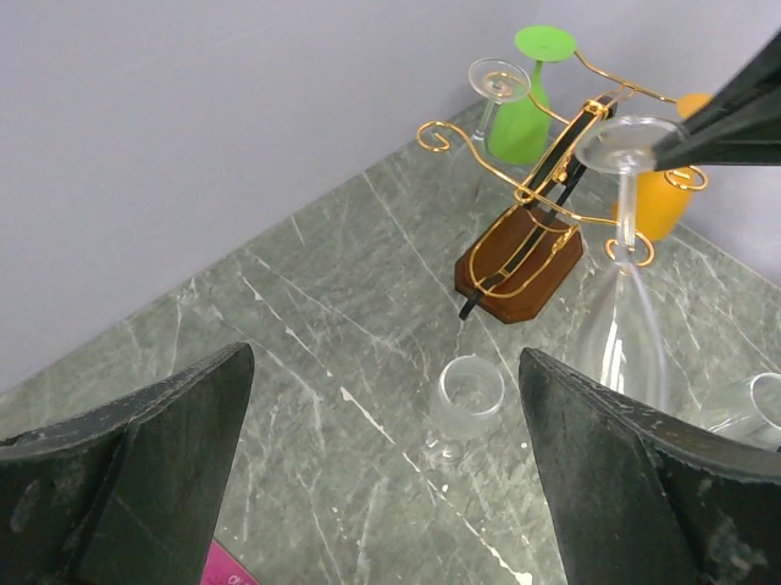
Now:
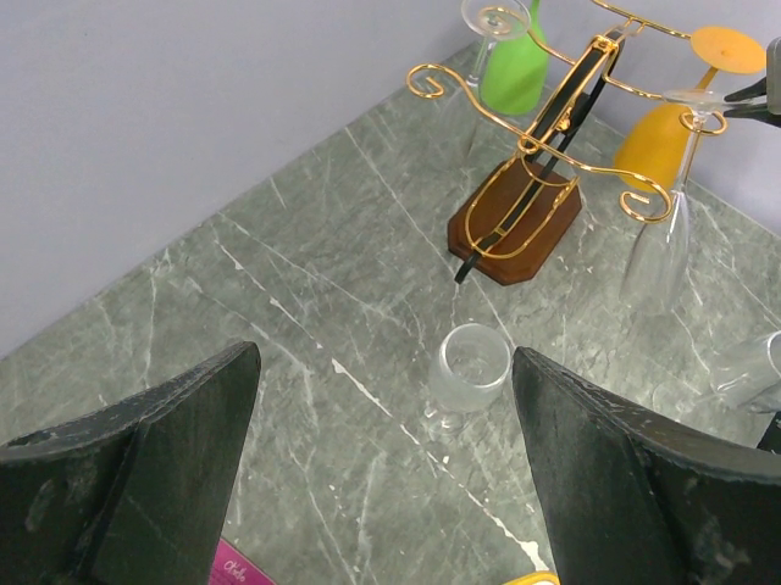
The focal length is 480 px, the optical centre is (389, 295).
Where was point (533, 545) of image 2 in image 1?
[527, 576]
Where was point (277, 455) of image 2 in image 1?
[284, 476]
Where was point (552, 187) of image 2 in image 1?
[554, 232]
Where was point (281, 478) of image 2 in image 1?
[287, 498]
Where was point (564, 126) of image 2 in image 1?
[562, 178]
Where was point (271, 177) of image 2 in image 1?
[292, 216]
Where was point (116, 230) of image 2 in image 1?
[149, 260]
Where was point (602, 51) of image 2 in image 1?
[592, 114]
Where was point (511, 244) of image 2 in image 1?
[514, 284]
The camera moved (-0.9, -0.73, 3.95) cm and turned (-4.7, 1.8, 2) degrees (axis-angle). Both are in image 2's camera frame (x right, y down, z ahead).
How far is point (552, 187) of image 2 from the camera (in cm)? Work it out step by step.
Same point in image 1: (554, 232)
Lens distortion: small
Without the rotation = (554, 232) rotated by (4.7, -1.8, -2) degrees = (537, 187)
Shift in x = 537 - 552 = -15 px
Pixels from centre = 537 - 389 = 148 px
Depth = (focal length · move right - pixels from centre · move ahead) / shift = (480 · (-0.9) - 148 · 3.95) / (-15) = (-432 - 584.6) / (-15) = -1016.6 / (-15) = 67.8 cm
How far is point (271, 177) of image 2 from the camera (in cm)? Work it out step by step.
Same point in image 1: (292, 216)
Lens distortion: small
Without the rotation = (292, 216) rotated by (4.7, -1.8, -2) degrees = (271, 178)
Shift in y = 178 - 177 = 1 px, too small to triangulate
Depth ≈ 70.1 cm
